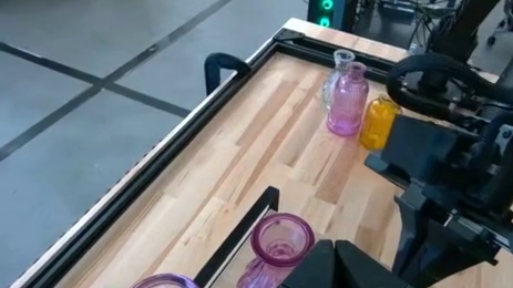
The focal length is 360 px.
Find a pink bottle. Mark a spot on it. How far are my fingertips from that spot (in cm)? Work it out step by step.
Where the fingertips would meet: pixel (338, 256), depth ≈ 11.0 cm
Pink bottle: pixel (350, 95), depth ≈ 62.0 cm
Ahead = object depth - fingertip depth = 62.0 - 11.0 = 51.0 cm
Right of the fingertips ≈ 6.9 cm
Down from the fingertips ≈ -18.8 cm
Straight-line distance = √(ahead² + right² + down²) = √(51.0² + 6.9² + (-18.8)²) = 54.8 cm
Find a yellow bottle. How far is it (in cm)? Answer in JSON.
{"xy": [382, 111], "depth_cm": 61.0}
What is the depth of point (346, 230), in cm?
53.4
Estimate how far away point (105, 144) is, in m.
1.786
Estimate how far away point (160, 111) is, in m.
1.989
